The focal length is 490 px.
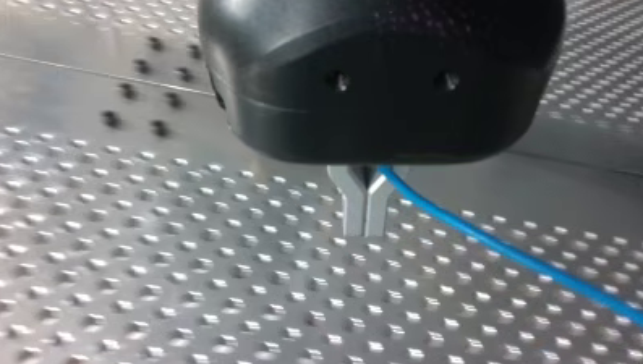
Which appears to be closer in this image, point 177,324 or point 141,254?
point 177,324

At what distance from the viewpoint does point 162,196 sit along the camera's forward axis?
28.2cm

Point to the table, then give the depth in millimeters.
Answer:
(140, 296), 238 millimeters

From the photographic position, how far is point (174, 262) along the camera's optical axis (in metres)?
0.254

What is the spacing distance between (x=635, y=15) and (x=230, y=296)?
1.868 feet

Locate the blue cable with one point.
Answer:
[514, 251]

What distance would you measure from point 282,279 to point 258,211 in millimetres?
48

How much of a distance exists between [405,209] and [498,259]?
61 mm

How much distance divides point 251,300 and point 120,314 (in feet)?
0.200

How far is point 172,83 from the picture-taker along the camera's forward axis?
352mm

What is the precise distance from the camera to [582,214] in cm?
32.4

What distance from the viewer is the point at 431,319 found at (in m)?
0.252

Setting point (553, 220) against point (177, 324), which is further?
point (553, 220)

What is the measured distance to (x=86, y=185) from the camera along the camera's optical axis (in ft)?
0.916

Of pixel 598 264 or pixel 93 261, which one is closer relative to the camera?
pixel 93 261

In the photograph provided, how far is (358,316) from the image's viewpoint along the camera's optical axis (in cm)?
24.8

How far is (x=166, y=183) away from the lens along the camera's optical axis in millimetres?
289

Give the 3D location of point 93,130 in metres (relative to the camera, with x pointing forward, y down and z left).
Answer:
(0.309, -0.032, 0.141)

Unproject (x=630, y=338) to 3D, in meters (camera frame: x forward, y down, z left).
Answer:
(0.262, 0.085, -0.168)
